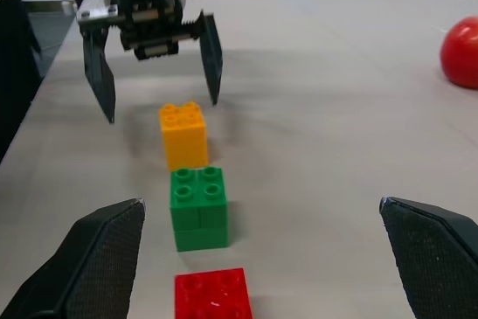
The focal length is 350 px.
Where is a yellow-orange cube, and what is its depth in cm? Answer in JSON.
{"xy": [183, 126], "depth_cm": 25.1}
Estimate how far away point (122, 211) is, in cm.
8.6
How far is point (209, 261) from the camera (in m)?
0.21
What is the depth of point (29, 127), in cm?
31.6
